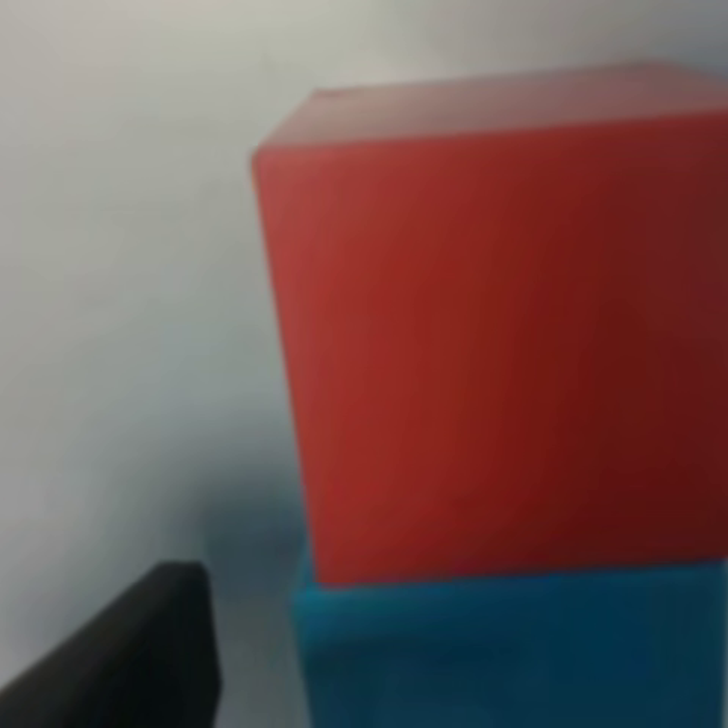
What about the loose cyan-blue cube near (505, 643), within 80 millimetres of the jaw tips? yes
